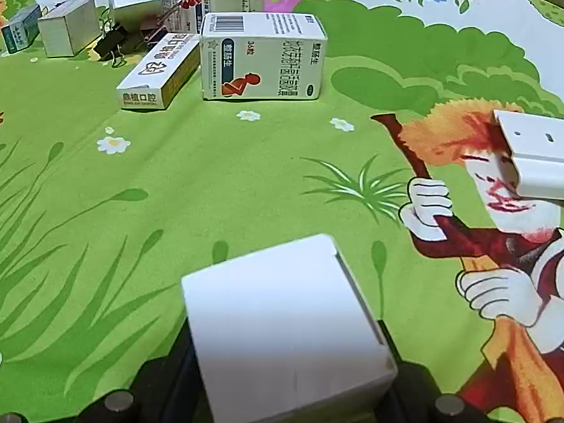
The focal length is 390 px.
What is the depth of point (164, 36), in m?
0.260
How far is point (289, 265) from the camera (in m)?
0.099
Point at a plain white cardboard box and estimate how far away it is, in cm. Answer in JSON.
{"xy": [287, 333], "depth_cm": 8.8}
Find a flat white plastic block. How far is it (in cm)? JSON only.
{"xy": [558, 162], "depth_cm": 16.3}
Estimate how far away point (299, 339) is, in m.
0.088
